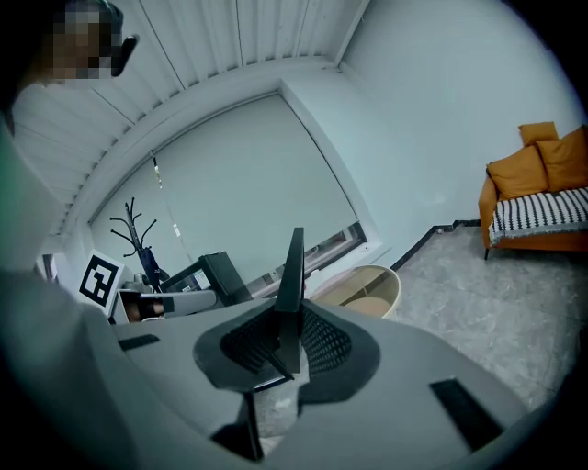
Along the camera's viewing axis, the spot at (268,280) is 151 cm out.
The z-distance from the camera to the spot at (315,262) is 159 cm.
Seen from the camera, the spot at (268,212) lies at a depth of 130 cm.
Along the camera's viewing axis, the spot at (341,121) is 122 cm out.
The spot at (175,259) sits 117 cm from the camera.
